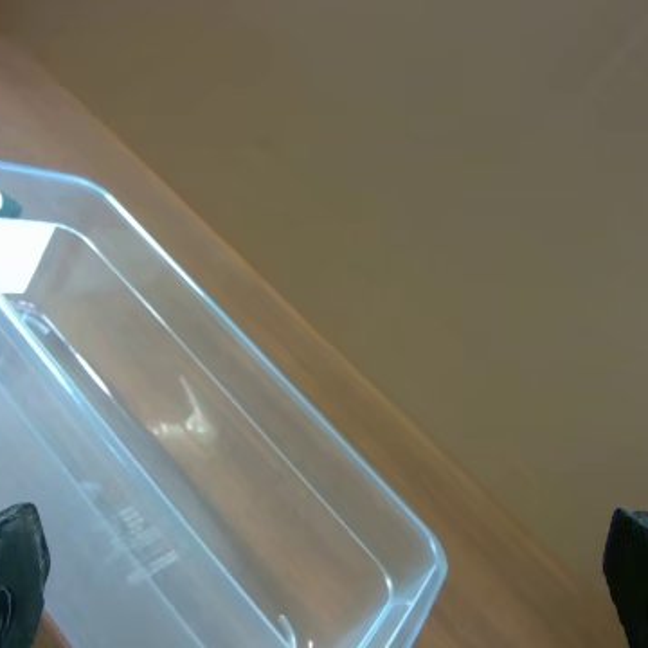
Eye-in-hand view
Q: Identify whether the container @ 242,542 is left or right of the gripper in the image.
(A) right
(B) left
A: (B) left
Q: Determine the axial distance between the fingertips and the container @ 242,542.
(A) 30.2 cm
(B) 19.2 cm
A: (B) 19.2 cm
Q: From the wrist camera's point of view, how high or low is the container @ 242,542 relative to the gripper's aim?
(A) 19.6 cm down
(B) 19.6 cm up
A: (A) 19.6 cm down
